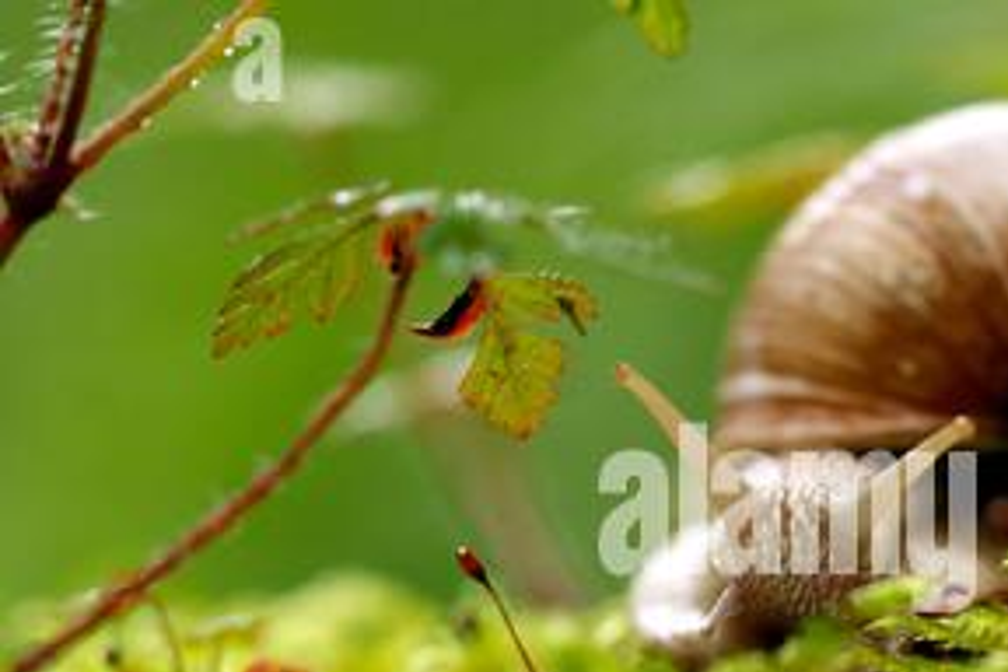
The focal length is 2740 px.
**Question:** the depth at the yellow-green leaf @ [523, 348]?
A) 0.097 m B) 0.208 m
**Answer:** B

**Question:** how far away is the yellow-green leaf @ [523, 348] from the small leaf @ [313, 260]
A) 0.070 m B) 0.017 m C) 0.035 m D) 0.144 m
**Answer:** B

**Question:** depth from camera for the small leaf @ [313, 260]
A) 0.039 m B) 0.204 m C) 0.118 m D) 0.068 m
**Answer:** B

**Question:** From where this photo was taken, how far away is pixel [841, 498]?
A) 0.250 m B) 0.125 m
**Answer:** A

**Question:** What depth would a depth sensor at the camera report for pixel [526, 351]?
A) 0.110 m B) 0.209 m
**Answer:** B

